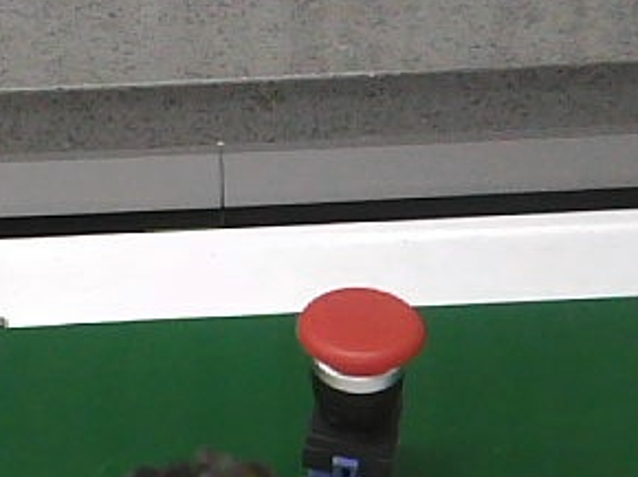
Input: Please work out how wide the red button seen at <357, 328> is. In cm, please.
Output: roughly 4 centimeters
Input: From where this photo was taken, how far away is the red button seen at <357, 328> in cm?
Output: roughly 33 centimeters
